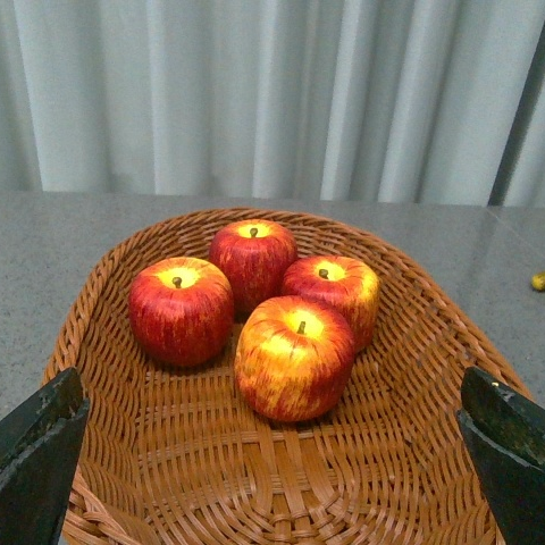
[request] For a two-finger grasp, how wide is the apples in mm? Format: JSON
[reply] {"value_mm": 65}
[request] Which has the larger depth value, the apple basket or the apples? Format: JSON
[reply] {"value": "apple basket"}
